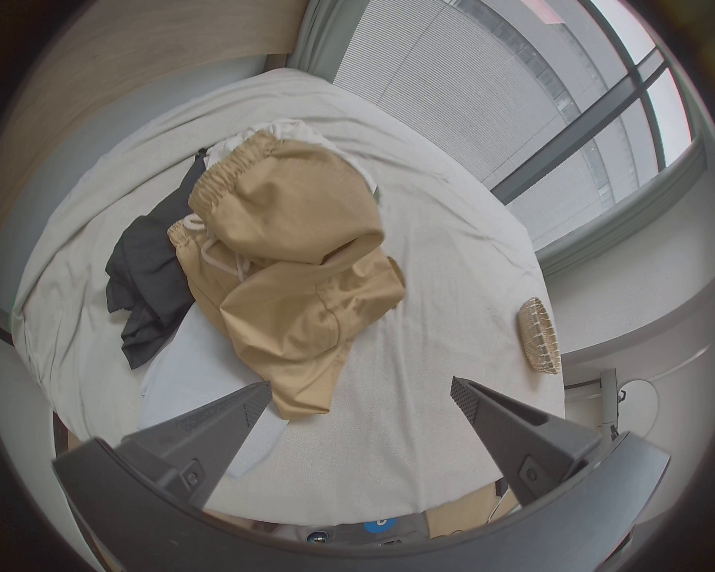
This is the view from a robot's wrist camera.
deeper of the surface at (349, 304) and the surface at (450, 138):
The surface at (450, 138).
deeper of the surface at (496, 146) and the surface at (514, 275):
The surface at (496, 146).
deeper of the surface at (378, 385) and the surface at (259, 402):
The surface at (378, 385).
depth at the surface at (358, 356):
0.266 m.
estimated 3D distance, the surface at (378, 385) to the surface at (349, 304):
0.138 m.
